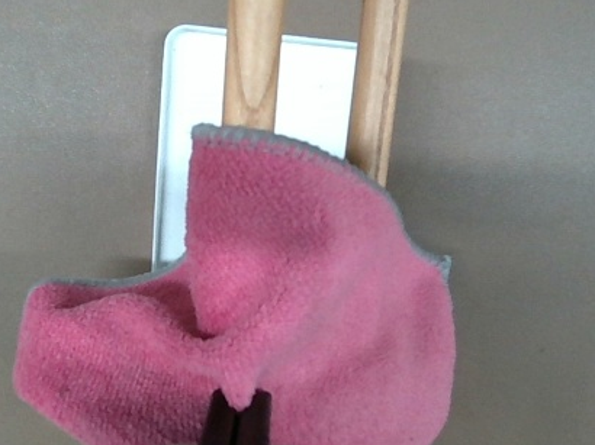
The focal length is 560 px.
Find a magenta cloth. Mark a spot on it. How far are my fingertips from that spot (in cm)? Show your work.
Where the fingertips would meet: pixel (240, 444), depth: about 16.4 cm
Magenta cloth: pixel (302, 294), depth: about 15.2 cm
Ahead = object depth - fingertip depth = 15.2 - 16.4 = -1.2 cm
Right of the fingertips: about 1.8 cm
Down from the fingertips: about -4.5 cm
Total distance = sqrt(ahead^2 + right^2 + down^2) = sqrt((-1.2)^2 + 1.8^2 + (-4.5)^2) = 5.0 cm
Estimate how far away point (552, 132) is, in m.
0.30
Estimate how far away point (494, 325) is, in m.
0.31
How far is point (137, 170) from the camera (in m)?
0.28
